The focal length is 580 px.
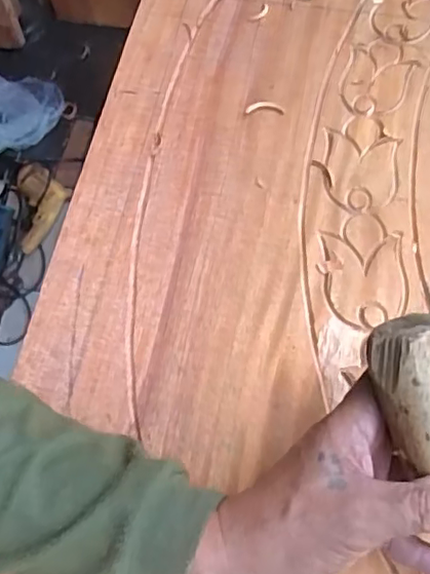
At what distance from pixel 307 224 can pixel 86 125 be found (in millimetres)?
1350

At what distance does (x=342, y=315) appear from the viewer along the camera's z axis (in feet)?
1.37

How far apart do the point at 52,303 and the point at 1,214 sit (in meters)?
1.17

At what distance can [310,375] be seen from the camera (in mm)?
404

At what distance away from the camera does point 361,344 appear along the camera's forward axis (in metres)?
0.41

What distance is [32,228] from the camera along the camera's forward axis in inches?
60.25

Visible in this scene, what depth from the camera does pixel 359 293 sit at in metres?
0.42

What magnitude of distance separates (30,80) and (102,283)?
57.09 inches

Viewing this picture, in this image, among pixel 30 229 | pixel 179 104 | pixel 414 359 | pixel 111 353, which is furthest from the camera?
pixel 30 229

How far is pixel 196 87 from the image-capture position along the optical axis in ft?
1.66

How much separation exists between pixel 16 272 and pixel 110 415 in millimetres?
1206

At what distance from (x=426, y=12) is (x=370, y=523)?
460 mm

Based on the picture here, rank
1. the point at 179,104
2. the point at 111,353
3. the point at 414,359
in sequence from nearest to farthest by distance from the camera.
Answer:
the point at 414,359, the point at 111,353, the point at 179,104

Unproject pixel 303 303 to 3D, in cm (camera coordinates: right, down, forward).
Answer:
(6.5, 1.1, 42.4)

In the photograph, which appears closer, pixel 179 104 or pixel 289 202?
pixel 289 202

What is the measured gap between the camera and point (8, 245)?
4.991 feet

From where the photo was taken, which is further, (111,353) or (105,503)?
(111,353)

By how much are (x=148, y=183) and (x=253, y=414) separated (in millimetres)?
201

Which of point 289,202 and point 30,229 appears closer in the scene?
point 289,202

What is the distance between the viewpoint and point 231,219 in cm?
45.6

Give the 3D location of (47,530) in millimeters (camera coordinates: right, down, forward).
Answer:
(-82, 119, 313)

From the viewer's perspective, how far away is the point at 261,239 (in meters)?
0.45

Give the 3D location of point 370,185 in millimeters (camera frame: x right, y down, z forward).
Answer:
(126, -82, 456)
